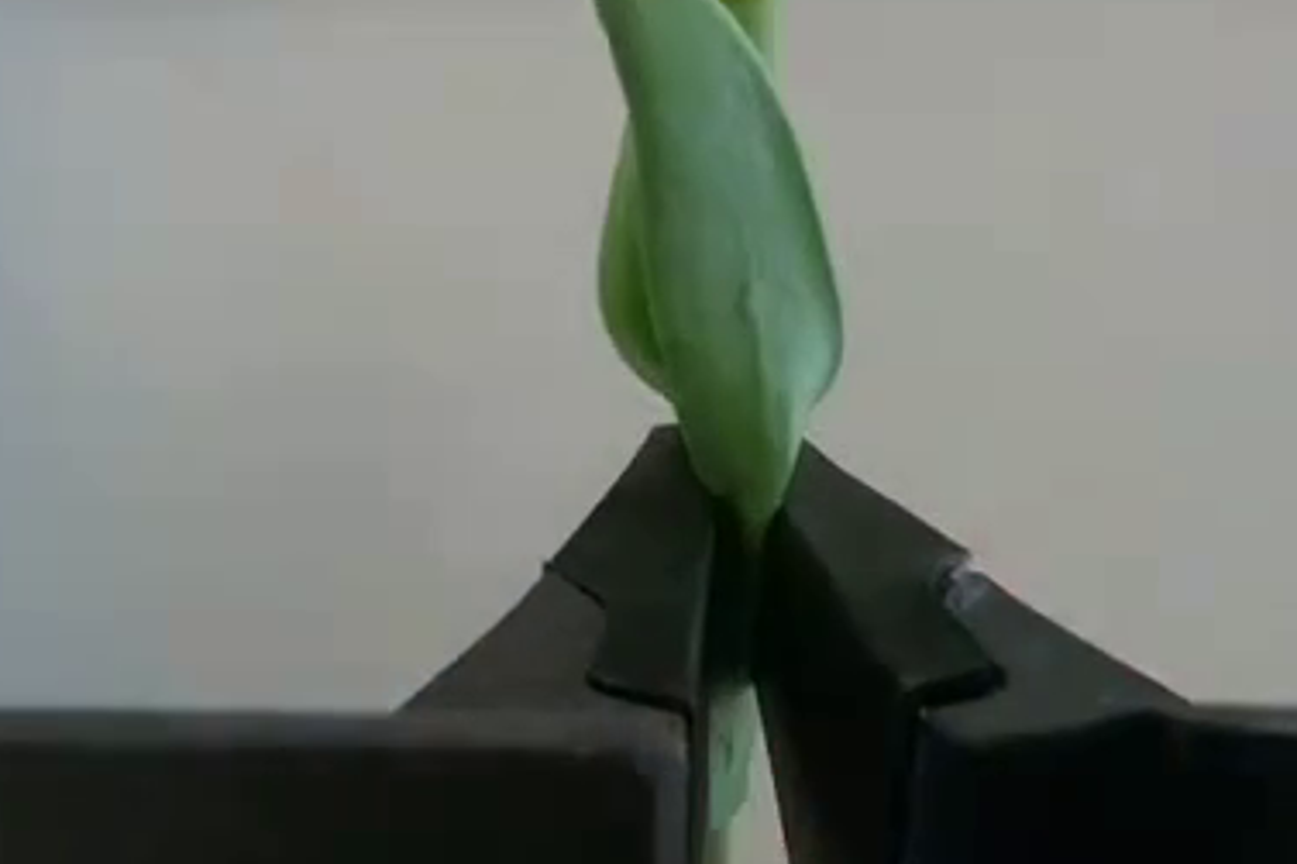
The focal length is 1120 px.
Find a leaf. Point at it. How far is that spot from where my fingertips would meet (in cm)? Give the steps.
Where the fingertips would meet: pixel (721, 499), depth ≈ 11.0 cm
Leaf: pixel (734, 259), depth ≈ 8.6 cm
Ahead = object depth - fingertip depth = 8.6 - 11.0 = -2.4 cm
Right of the fingertips ≈ -0.1 cm
Down from the fingertips ≈ -2.2 cm
Straight-line distance = sqrt(ahead^2 + right^2 + down^2) = sqrt((-2.4)^2 + (-0.1)^2 + (-2.2)^2) = 3.3 cm
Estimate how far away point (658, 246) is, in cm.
8.7
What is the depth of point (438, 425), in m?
0.24
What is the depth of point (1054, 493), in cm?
28.4
